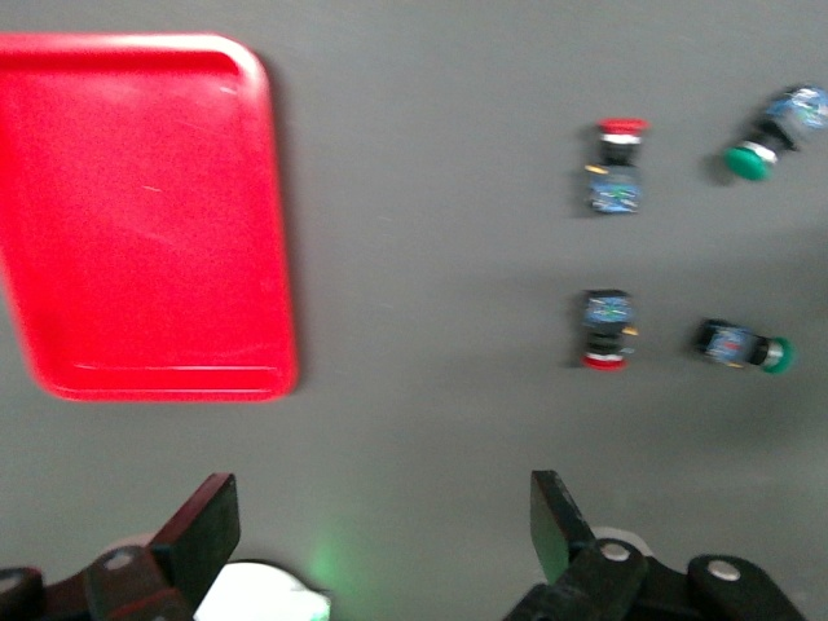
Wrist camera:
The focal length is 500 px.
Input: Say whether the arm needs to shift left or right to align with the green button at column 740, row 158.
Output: Right
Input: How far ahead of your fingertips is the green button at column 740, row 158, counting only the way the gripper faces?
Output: 0.279 metres
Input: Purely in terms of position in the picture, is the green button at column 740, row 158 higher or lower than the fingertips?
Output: Higher
